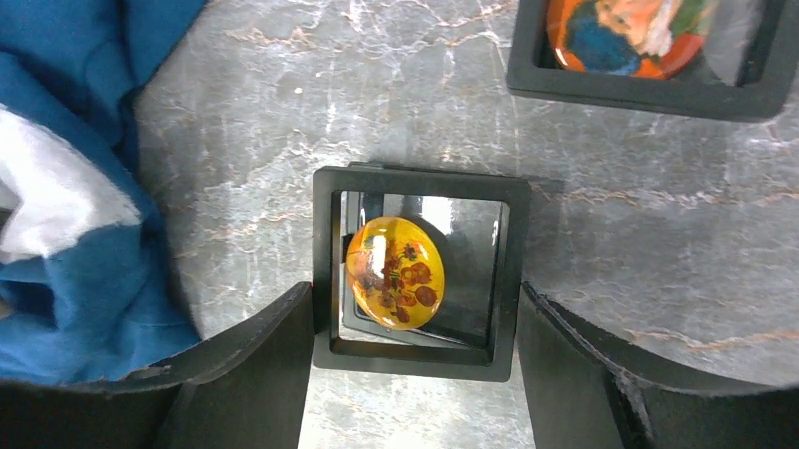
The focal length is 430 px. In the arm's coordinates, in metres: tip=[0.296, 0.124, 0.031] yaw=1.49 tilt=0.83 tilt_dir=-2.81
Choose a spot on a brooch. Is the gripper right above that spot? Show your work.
Brooch: at (396, 272)
Spot straight below the gripper: (431, 281)
Error right in the picture ≈ -0.012 m
Error up in the picture ≈ 0.003 m
Picture right, in the arm's axes = (cos(yaw), sin(yaw)) = (cos(1.49), sin(1.49)) = (0.081, 0.997)
Picture up, in the arm's axes = (-sin(yaw), cos(yaw)) = (-0.997, 0.081)
Move = error right · picture right + error up · picture up = -0.012 · (0.081, 0.997) + 0.003 · (-0.997, 0.081) = (-0.004, -0.012) m
Target = tip + move = (0.296, 0.124) + (-0.004, -0.012) = (0.292, 0.112) m
Length of the move = √((-0.004)² + (-0.012)²) = 0.013 m
Lined up (within 0.02 m)? 0.013 < 0.02, so yes
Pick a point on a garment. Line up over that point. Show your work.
Garment: at (80, 250)
Spot straight below the gripper: (431, 281)
Error right in the picture ≈ -0.140 m
Error up in the picture ≈ 0.009 m
Picture right, in the arm's axes = (cos(yaw), sin(yaw)) = (cos(1.49), sin(1.49)) = (0.081, 0.997)
Picture up, in the arm's axes = (-sin(yaw), cos(yaw)) = (-0.997, 0.081)
Move = error right · picture right + error up · picture up = -0.140 · (0.081, 0.997) + 0.009 · (-0.997, 0.081) = (-0.020, -0.139) m
Target = tip + move = (0.296, 0.124) + (-0.020, -0.139) = (0.276, -0.015) m
Length of the move = √((-0.020)² + (-0.139)²) = 0.140 m
Lined up before moving (within 0.02 m)? 0.140 ≥ 0.02, so no
